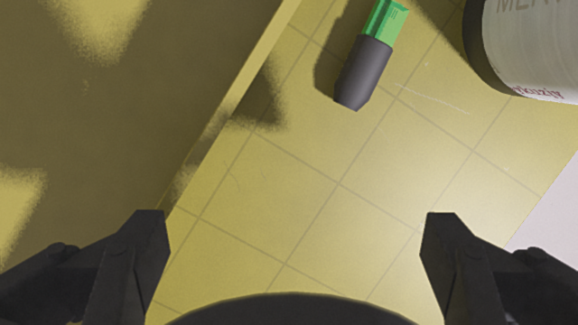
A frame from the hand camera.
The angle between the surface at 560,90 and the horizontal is 90 degrees.
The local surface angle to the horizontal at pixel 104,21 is 0 degrees.
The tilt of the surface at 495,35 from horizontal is 90 degrees.
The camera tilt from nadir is 15 degrees.
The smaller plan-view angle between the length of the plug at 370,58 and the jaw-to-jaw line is 65 degrees.
